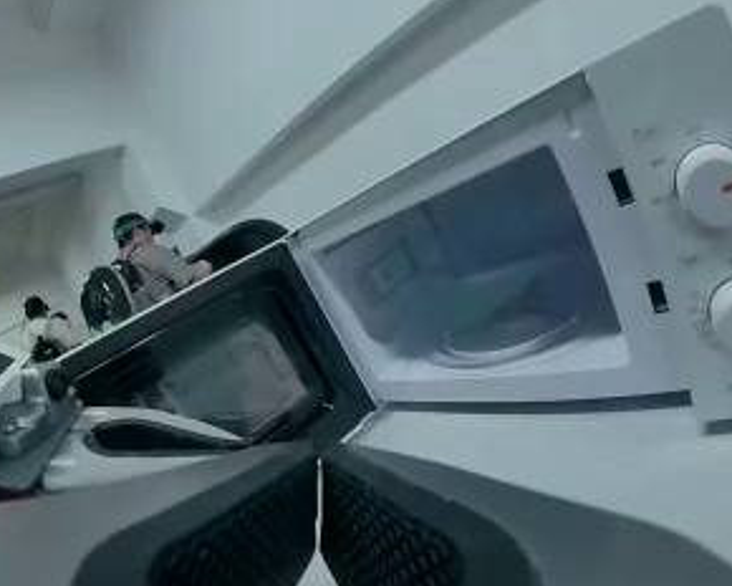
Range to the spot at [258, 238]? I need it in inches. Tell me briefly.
The z-distance from the camera to the spot at [258, 238] is 33.6 in.
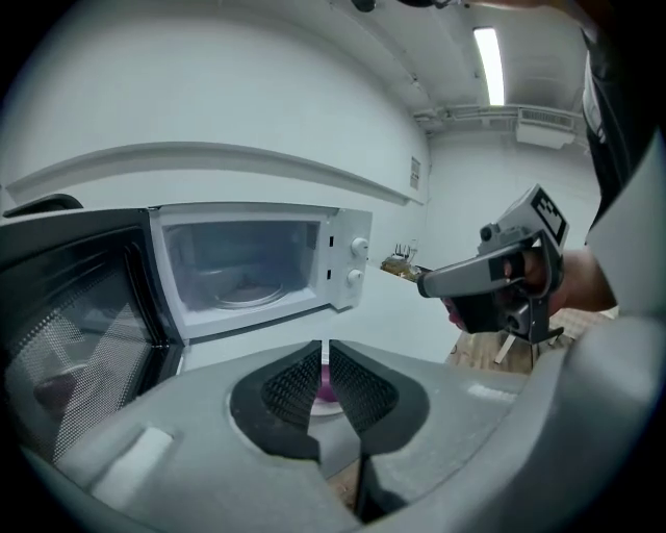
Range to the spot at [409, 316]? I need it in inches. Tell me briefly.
The z-distance from the camera to the spot at [409, 316] is 15.2 in.
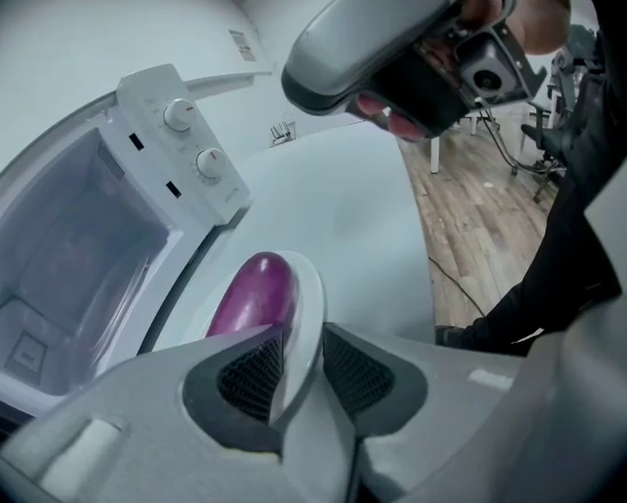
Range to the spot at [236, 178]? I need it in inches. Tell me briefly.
The z-distance from the camera to the spot at [236, 178] is 9.7 in.
